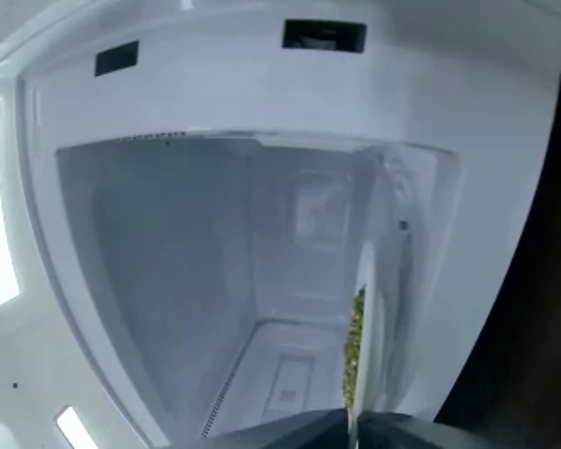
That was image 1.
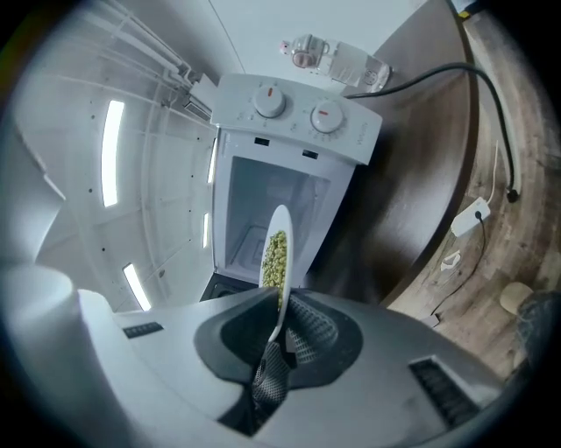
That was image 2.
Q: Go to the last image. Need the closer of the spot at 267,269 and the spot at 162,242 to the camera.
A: spot at 267,269
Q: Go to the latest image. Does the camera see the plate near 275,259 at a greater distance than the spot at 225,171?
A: No
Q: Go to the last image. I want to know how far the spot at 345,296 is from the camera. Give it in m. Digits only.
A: 0.174
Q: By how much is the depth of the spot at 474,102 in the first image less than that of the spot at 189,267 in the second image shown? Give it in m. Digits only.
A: 3.803
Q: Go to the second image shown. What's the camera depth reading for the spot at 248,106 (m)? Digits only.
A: 0.139
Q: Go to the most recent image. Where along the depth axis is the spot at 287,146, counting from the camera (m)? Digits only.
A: 0.190
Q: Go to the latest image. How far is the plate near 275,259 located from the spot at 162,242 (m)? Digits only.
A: 3.970
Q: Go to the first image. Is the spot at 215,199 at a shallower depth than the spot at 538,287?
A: No
